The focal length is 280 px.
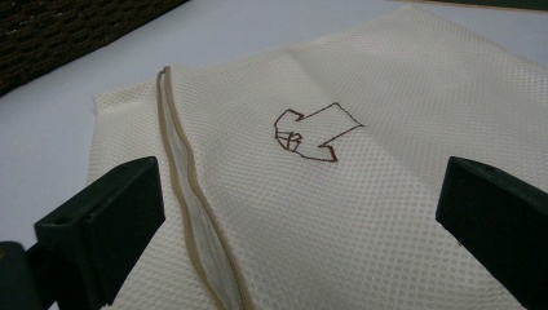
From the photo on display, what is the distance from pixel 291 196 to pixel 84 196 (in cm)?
12.3

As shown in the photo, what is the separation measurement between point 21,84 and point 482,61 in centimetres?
46.7

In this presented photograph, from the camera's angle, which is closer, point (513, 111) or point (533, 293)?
point (533, 293)

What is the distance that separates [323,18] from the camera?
0.370m

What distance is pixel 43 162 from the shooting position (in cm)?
22.0

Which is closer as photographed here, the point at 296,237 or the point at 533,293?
the point at 533,293

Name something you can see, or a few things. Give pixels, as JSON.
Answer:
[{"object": "mesh bag", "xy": [362, 213]}]

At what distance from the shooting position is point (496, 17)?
0.337 m

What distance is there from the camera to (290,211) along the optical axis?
169 millimetres

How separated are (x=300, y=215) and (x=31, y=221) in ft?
0.573

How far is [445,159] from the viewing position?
189mm

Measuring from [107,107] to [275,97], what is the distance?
157 mm

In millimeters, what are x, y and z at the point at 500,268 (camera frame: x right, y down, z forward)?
(58, 29, 72)

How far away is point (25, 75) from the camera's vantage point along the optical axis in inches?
11.82

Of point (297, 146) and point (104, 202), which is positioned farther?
point (297, 146)

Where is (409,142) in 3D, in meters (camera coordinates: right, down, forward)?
(0.097, -0.009, 0.200)

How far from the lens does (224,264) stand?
149 millimetres

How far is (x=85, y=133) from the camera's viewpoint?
24.1 cm
